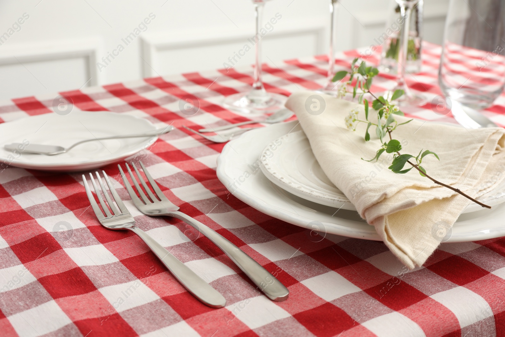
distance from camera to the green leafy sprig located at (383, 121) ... 65.9 centimeters.
